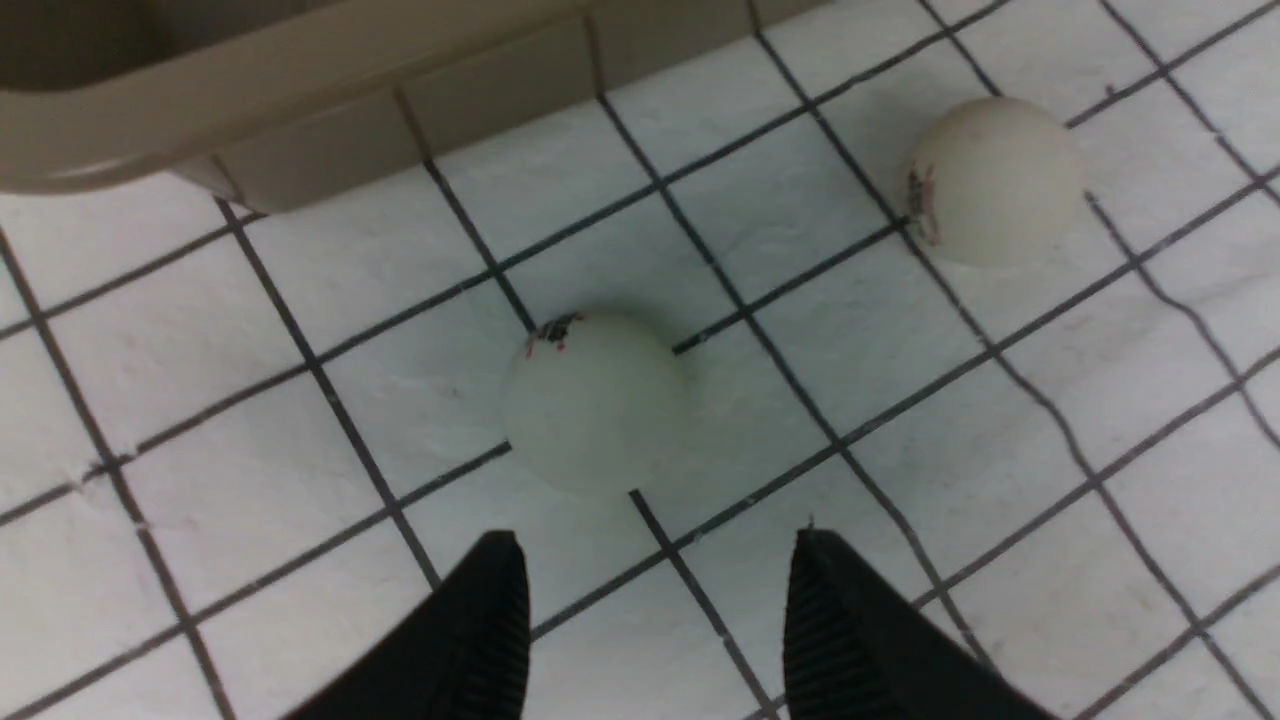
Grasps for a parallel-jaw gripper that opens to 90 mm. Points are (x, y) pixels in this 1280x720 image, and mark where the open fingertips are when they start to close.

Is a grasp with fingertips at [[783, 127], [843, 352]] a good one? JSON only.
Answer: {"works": false, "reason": "misses"}

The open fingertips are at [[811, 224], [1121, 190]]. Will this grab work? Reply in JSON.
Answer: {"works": true}

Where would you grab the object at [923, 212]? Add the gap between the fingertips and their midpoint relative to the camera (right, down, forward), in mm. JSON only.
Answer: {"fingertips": [[874, 130], [1067, 290]], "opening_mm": 62, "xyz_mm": [82, -41, 229]}

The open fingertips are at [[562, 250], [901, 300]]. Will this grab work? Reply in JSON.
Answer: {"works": false, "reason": "misses"}

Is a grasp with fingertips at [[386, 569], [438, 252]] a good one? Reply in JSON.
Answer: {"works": false, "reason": "misses"}

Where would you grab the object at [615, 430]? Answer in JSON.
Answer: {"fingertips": [[453, 402], [725, 441]]}

